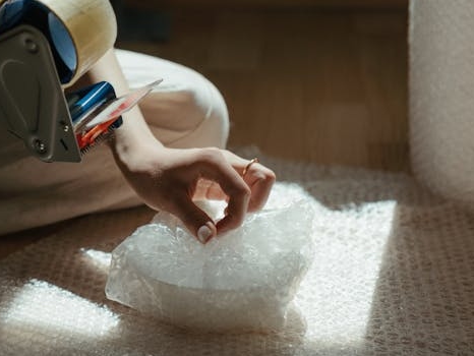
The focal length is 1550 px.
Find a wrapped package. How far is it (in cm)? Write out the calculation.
Pixel: (216, 271)
Edge pixels: (106, 285), (311, 256)
Span in the image = sqrt((311 - 106)**2 + (285 - 256)**2) = 207 px
Real span ~ 20.0 cm
Depth = focal length * real span / span in the image = 1550 * 20.0 / 207 = 149.8 cm
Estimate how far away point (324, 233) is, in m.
1.689
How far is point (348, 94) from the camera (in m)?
2.159
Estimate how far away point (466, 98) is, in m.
1.712
